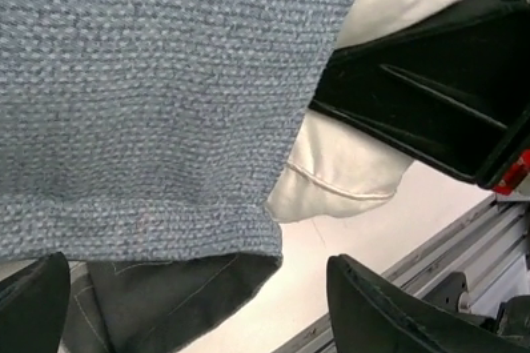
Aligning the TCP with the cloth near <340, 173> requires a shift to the right.
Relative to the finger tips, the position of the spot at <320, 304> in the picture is lower.
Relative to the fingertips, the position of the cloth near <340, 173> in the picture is higher.
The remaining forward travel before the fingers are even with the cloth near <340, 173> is 5.7 cm.
